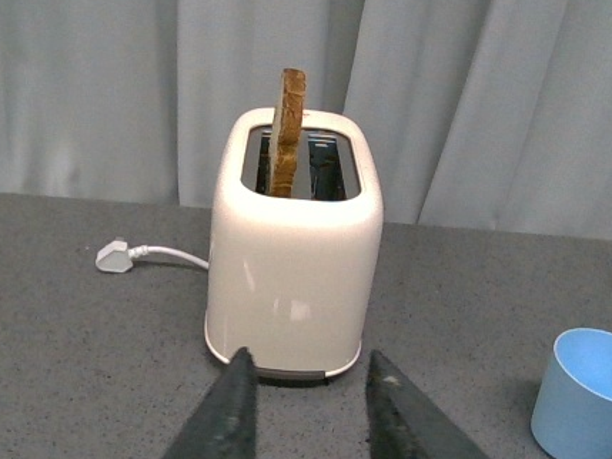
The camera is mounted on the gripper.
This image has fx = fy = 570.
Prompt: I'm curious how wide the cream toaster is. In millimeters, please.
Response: ~122 millimetres

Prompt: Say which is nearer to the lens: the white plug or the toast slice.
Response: The toast slice

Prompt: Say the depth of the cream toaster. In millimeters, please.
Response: ~405 millimetres

